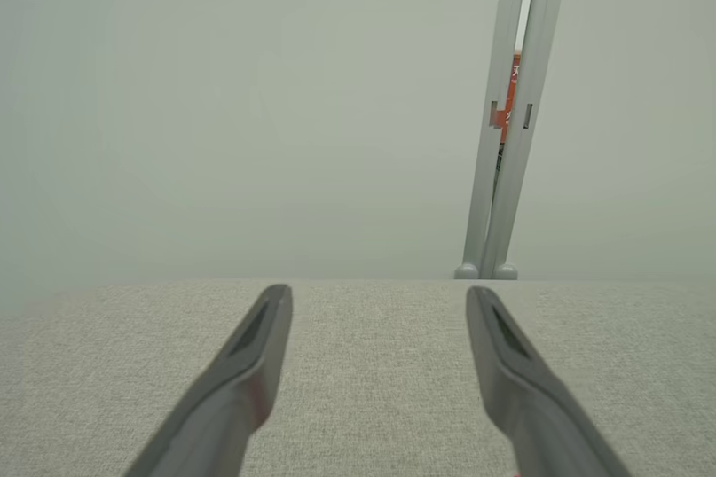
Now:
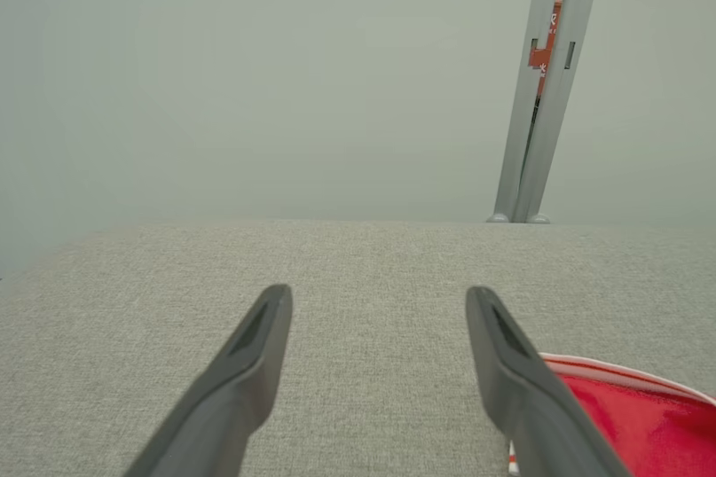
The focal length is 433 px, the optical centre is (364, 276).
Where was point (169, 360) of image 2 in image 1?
[121, 443]
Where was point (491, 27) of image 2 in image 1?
[452, 91]
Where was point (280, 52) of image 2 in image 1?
[250, 112]
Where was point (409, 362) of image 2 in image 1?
[367, 440]
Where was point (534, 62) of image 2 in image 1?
[495, 122]
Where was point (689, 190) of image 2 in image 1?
[647, 238]
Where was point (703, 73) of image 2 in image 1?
[651, 131]
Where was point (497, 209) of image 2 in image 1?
[465, 259]
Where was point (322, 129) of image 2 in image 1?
[292, 184]
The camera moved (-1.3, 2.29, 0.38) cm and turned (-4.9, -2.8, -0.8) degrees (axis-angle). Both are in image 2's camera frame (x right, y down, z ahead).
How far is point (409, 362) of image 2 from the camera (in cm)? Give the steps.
Match in image 1: (367, 440)
Lens distortion: small
Corrected for the turn = (367, 440) rotated by (4.9, 2.8, 0.8) degrees = (386, 399)
Disparity in y = 399 - 362 = 37 px
Pixels from centre = 399 - 276 = 123 px
Depth = (focal length * move down - pixels from centre * move ahead) / disparity = (433 * 2.29 - 123 * 0.38) / 37 = (991.57 - 46.74) / 37 = 944.83 / 37 = 25.5 cm
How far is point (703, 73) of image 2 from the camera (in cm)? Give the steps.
Match in image 1: (651, 131)
Lens distortion: too large to triangulate
Estimated depth: about 58.3 cm
